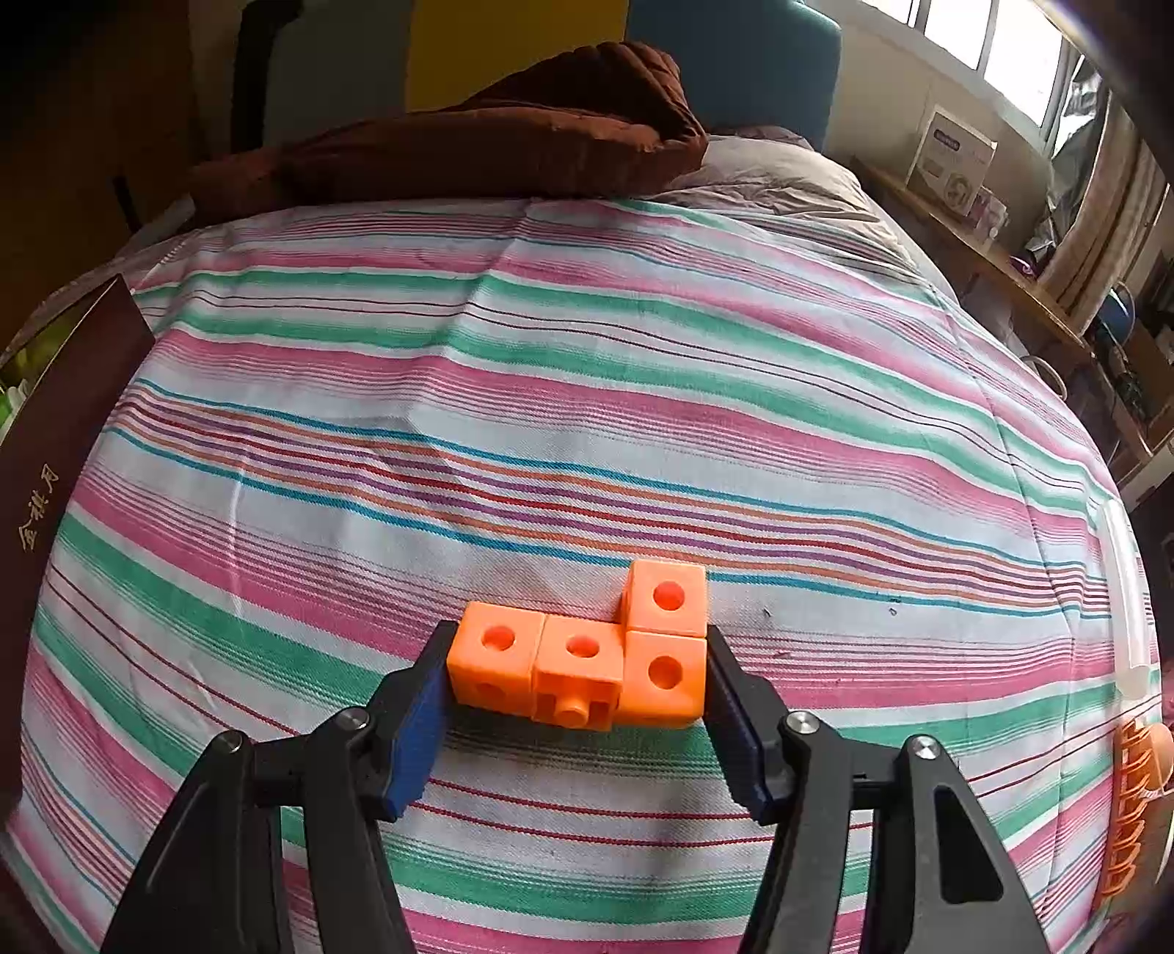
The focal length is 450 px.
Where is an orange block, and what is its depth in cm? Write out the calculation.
Location: (580, 654)
Edge pixels: (533, 667), (622, 680)
Size in pixels = √((622 - 533)² + (680 - 667)²) = 90 px
Actual size ≈ 1.9 cm
Depth = focal length × actual size / size in pixels = 450 × 1.9 / 90 = 9.5 cm
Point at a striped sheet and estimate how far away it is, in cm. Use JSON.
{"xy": [381, 419], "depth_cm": 15.1}
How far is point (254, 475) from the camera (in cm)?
13.5
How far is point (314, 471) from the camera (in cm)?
13.9
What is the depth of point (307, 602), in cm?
11.6
